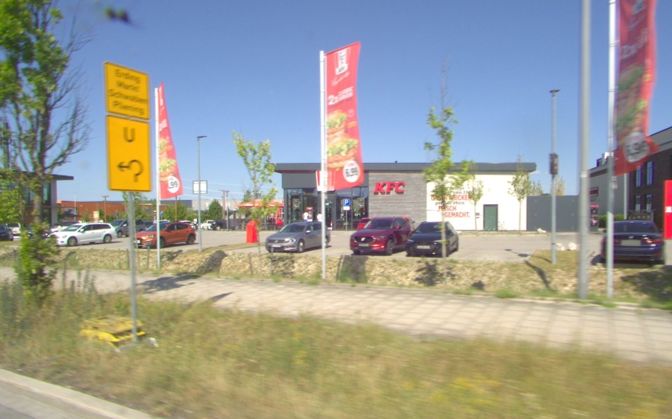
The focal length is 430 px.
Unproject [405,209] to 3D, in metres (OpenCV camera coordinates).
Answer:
(6.50, -0.03, 39.69)

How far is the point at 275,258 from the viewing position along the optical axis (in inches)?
778

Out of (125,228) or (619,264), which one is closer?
(619,264)

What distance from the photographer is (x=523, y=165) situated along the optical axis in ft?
121

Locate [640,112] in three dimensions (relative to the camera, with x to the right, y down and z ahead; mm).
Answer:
(6023, -1850, 8361)

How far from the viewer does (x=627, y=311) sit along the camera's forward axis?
20.1ft

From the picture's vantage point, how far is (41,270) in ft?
22.0

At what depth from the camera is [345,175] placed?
1269cm

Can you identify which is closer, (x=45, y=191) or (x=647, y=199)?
(x=45, y=191)

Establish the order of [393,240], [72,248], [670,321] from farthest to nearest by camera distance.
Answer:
[72,248], [393,240], [670,321]

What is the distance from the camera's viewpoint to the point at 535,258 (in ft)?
52.1

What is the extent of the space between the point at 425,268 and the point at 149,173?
1197 centimetres

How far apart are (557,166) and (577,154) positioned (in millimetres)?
8806

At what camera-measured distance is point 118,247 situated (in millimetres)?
26692

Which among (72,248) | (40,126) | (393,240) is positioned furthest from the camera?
(72,248)

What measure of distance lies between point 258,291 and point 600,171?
54.2 meters

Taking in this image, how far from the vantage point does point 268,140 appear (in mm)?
15409

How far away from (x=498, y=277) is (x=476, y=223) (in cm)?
2483

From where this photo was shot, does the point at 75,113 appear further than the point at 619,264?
No

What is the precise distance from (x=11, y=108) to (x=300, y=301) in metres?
5.21

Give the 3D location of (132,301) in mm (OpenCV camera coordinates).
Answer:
(-3363, 1475, 7100)

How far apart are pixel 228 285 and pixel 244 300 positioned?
74.2 inches

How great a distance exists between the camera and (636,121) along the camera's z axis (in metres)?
8.41
